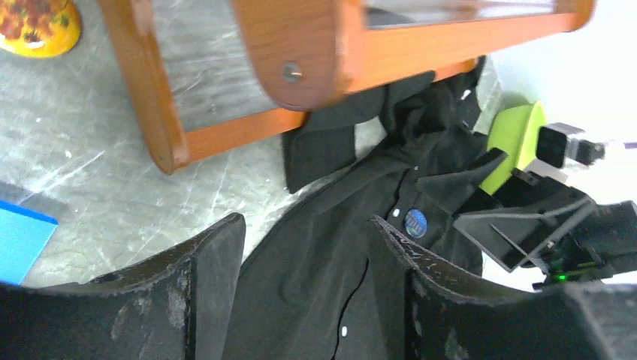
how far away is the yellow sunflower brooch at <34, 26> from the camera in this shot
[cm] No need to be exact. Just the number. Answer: 16
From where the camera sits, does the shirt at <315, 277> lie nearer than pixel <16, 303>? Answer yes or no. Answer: no
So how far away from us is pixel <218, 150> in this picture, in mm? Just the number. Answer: 225
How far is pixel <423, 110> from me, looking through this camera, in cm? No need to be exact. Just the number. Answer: 40
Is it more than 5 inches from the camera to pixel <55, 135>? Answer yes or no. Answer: yes
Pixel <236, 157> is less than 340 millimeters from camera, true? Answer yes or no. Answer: yes
